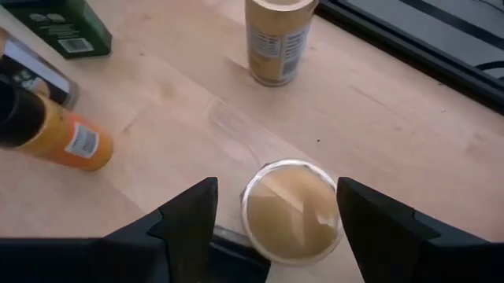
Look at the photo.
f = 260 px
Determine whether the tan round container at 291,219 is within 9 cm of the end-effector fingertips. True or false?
True.
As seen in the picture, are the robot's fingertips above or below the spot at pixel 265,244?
In the picture, the robot's fingertips are above the spot at pixel 265,244.
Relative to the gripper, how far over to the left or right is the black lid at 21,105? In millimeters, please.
Maybe 164 mm left.
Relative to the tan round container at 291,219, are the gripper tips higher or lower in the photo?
In the photo, the gripper tips appear higher than the tan round container at 291,219.
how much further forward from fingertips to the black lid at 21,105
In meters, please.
Approximately 0.069 m.
